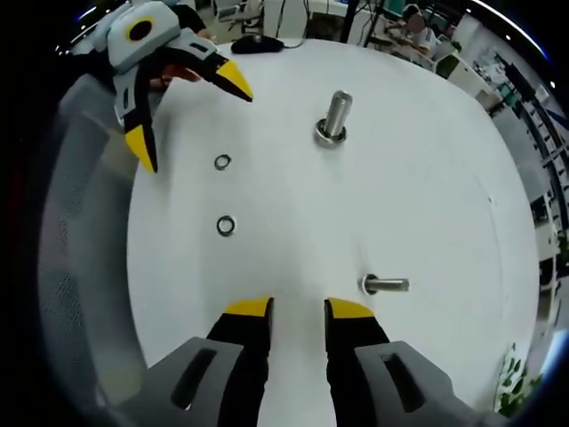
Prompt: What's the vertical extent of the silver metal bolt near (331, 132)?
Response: 2.6 inches

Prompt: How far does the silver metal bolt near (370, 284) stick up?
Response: 2.4 inches

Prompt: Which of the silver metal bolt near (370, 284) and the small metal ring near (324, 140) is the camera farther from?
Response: the small metal ring

